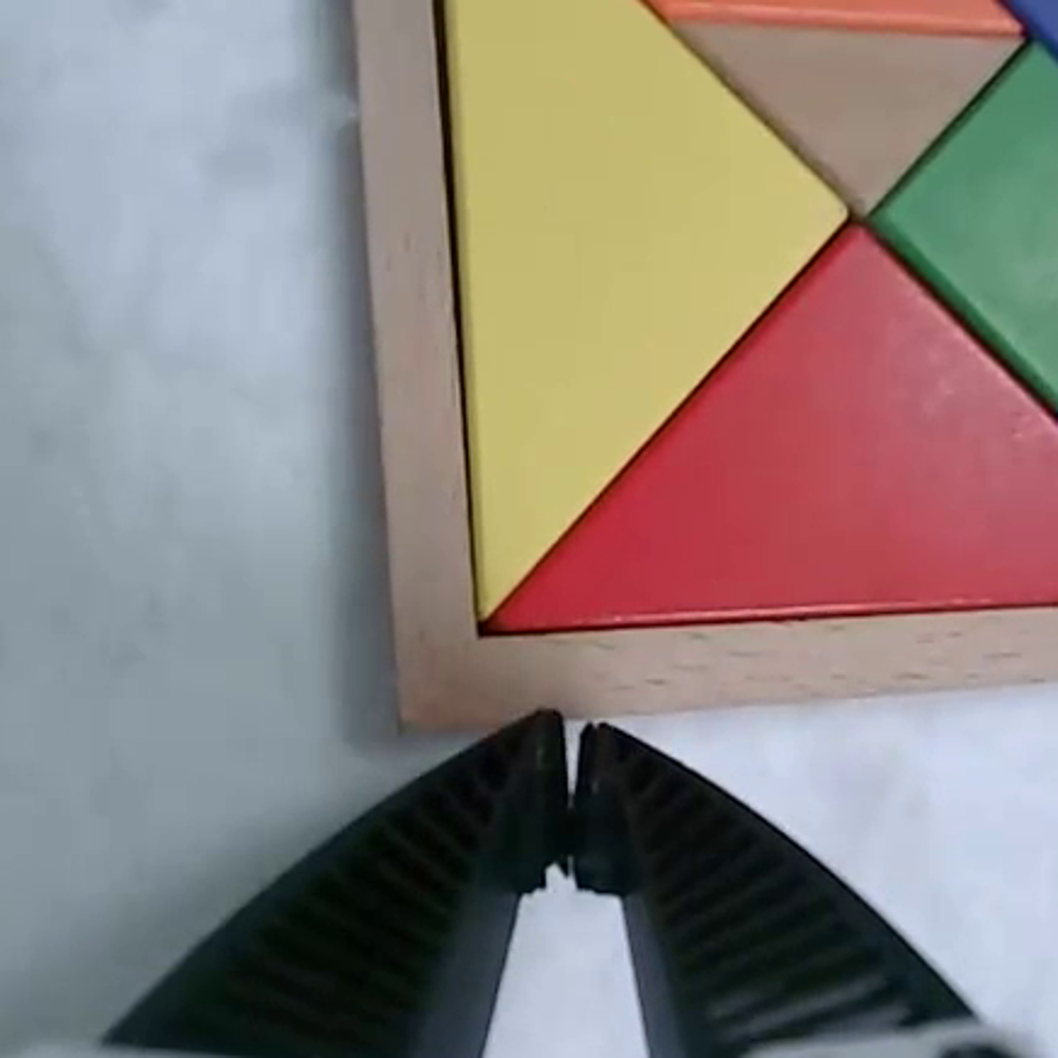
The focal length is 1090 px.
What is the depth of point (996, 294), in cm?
14.8
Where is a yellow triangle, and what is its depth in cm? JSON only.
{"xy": [590, 268], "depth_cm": 13.7}
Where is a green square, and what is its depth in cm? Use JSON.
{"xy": [1039, 219], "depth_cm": 15.0}
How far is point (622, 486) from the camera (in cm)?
13.8
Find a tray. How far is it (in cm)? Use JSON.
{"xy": [857, 661], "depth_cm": 14.2}
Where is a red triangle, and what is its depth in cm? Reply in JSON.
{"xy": [857, 462], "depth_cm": 14.4}
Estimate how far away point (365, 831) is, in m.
0.107
